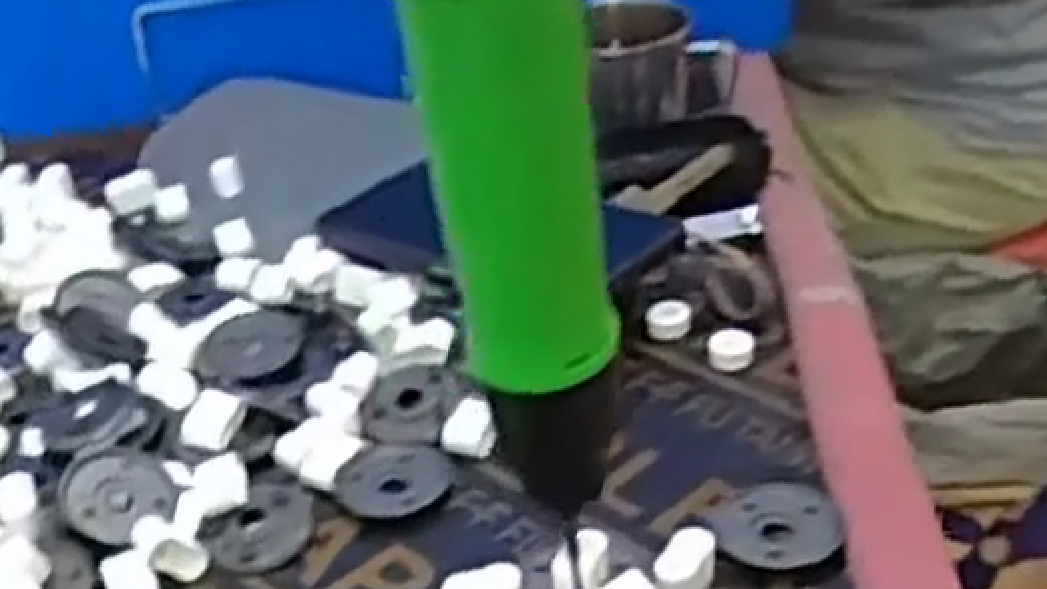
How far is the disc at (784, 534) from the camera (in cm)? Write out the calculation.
Edges: (710, 528), (842, 528)
Actual size ≈ 4.5 cm
Size in the image = 842 - 710 = 132 px
Focal length ≈ 1410 px
Distance from the camera = focal length · actual size / size in the image = 1410 · 4.5 / 132 = 48.1 cm
